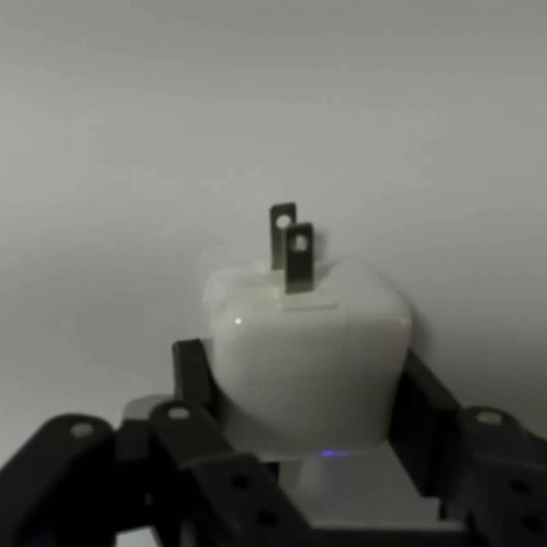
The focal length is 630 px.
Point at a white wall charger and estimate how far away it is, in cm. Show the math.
Position in the image: (309, 320)
Edge pixels: (300, 223), (317, 454)
Size in the image = √((317 − 300)² + (454 − 223)²) = 232 px
Actual size ≈ 5.6 cm
Depth = focal length × actual size ÷ size in the image = 630 × 5.6 ÷ 232 = 15.2 cm
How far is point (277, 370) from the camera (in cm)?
14.4
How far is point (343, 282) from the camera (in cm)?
14.9
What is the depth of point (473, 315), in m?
0.190
